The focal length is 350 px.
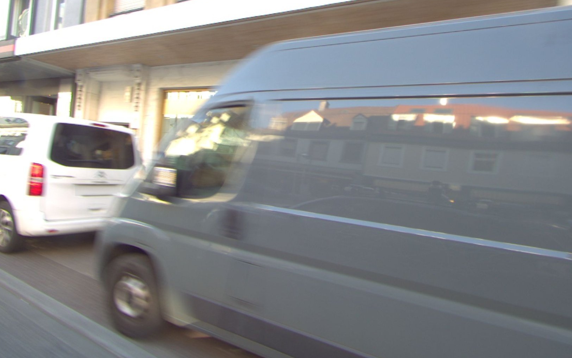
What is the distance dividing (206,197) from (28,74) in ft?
37.9

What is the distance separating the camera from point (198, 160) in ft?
8.58

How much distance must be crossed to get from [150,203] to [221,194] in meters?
0.78

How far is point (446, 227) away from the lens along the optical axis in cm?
175

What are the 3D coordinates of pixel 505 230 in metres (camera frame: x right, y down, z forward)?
(1.00, 0.23, 1.63)

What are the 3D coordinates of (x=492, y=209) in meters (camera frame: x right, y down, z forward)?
(0.96, 0.14, 1.66)

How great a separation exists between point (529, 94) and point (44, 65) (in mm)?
11535

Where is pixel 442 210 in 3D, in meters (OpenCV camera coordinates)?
(0.77, 0.15, 1.74)

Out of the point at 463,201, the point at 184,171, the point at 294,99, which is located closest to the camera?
the point at 463,201

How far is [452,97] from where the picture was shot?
1.79m

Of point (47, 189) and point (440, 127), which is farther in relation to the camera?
point (47, 189)

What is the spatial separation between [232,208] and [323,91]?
3.00 feet

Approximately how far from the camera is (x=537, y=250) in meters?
1.58

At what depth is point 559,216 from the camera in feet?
5.14

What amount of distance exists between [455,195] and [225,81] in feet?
5.50

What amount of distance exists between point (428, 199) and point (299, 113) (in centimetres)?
90

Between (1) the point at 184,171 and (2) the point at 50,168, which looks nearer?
(1) the point at 184,171

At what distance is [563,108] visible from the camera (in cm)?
159

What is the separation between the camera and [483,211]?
1.70 m

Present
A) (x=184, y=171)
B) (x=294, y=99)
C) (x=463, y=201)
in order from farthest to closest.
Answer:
(x=184, y=171) → (x=294, y=99) → (x=463, y=201)

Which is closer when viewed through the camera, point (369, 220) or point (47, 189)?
point (369, 220)

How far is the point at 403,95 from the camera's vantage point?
1898 millimetres

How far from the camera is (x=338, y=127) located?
2041mm
